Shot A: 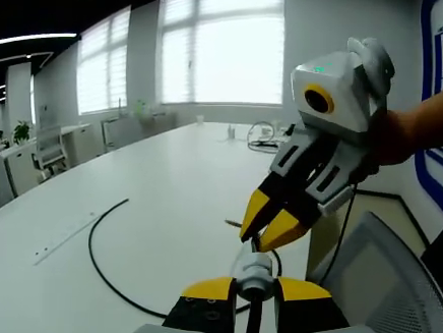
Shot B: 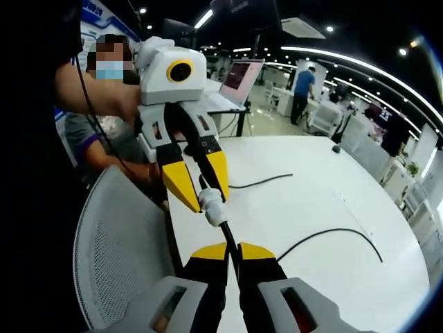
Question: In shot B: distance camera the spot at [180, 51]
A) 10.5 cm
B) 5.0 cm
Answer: A

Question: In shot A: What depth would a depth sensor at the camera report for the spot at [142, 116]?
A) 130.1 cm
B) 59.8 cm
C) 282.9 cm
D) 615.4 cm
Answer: C

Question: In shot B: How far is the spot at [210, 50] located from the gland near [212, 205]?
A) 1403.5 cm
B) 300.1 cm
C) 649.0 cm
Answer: C

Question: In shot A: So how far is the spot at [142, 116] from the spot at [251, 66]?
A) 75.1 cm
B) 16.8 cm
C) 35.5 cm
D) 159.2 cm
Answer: D

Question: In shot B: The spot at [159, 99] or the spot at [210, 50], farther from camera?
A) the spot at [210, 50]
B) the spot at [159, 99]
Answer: A

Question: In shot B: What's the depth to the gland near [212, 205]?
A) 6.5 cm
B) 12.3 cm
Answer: B

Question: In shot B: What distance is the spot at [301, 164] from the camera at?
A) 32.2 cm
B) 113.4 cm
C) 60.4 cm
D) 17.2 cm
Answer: C

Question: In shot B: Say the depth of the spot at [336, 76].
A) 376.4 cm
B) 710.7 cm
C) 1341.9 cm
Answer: A

